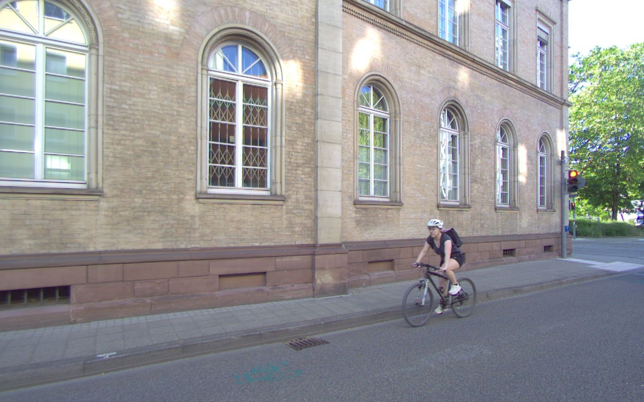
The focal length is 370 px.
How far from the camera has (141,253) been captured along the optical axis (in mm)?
5508

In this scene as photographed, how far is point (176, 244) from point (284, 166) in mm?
2269

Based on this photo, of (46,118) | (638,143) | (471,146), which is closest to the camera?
(46,118)

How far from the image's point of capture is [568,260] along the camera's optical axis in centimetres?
1245

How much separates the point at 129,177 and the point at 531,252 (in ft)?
42.3

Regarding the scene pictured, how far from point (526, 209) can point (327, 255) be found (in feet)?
30.9

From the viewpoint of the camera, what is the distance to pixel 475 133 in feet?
36.3

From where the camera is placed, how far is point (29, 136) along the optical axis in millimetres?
5142

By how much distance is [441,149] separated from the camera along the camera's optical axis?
1041cm

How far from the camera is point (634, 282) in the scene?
29.4 feet

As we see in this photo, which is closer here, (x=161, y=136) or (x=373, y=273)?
(x=161, y=136)

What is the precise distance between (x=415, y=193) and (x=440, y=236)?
3.15 m

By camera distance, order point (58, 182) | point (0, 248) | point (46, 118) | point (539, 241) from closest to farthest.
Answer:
1. point (0, 248)
2. point (58, 182)
3. point (46, 118)
4. point (539, 241)

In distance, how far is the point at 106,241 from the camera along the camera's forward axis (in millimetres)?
5288

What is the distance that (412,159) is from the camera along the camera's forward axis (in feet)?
30.0

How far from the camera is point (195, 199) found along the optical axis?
19.4 ft

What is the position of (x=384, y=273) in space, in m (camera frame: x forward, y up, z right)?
(8.26, -1.58, 1.42)

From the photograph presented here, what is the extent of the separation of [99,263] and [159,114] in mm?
2309

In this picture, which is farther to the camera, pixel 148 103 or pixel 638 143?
pixel 638 143

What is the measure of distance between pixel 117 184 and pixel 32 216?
110 cm

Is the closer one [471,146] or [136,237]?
[136,237]

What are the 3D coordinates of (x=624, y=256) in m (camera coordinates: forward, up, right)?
(14.15, -2.08, 11.69)

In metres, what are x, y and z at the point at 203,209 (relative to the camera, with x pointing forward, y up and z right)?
(5.97, -0.13, -1.94)
